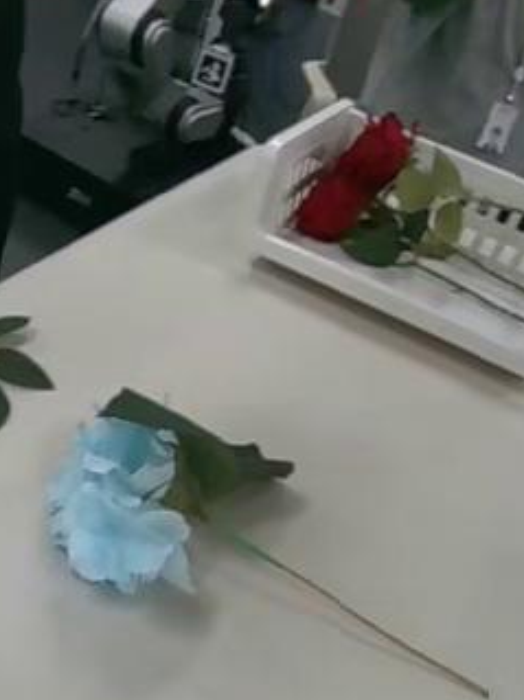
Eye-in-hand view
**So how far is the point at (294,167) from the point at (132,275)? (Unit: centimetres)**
23.4 centimeters

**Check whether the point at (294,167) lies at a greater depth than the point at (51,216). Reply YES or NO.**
NO

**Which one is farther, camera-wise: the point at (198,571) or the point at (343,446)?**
The point at (343,446)

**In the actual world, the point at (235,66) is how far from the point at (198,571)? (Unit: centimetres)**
196.6 centimeters

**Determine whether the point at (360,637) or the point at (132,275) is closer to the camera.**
The point at (360,637)

